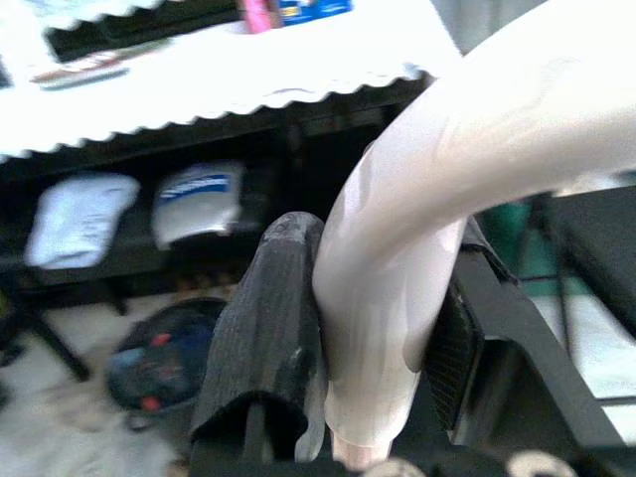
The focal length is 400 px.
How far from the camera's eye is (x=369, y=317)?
0.064m

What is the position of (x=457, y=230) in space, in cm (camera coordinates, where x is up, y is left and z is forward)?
(0.0, -2.1, 6.1)

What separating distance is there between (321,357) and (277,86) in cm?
67.1

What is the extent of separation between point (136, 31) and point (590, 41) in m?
1.053

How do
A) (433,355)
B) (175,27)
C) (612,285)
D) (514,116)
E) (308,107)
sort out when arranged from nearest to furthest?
(514,116) < (433,355) < (612,285) < (308,107) < (175,27)

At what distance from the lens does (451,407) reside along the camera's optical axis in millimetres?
71

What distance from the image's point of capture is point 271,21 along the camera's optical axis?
0.723 metres

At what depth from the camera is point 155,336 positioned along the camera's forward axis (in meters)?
0.832

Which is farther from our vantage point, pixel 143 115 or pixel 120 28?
pixel 120 28

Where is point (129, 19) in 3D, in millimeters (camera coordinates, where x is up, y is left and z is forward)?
(468, 419, 896)

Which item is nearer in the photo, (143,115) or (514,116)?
(514,116)

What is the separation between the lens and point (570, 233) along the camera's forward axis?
65.0 centimetres

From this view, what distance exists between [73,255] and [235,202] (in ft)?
1.118

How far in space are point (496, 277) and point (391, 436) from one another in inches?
2.04

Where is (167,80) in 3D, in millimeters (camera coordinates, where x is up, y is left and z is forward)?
(256, 260, 694)

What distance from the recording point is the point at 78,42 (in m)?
0.934

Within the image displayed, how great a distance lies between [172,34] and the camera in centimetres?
89.5

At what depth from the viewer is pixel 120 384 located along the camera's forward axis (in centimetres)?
78.2

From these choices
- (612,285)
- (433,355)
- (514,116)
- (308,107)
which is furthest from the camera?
(308,107)

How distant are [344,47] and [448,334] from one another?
65.6 centimetres

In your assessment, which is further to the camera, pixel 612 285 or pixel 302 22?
pixel 302 22

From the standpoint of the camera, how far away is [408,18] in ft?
2.048

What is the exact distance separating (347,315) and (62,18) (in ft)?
3.694
